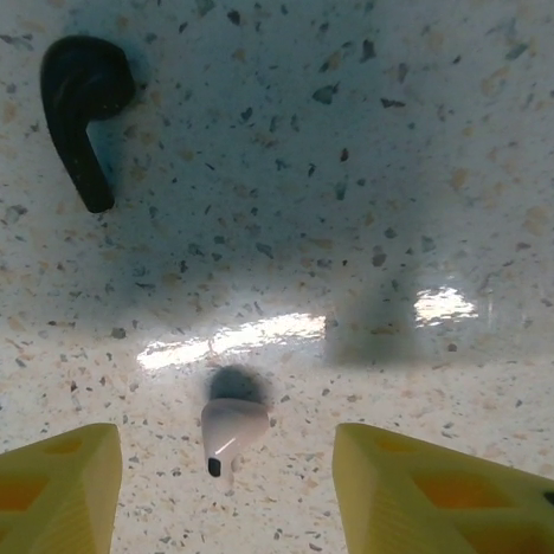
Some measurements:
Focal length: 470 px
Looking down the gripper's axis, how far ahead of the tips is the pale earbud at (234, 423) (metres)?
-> 0.012 metres
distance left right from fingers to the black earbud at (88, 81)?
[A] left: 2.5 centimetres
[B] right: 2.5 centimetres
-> A
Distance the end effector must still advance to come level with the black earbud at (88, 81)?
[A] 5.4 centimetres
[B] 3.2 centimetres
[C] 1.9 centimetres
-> C
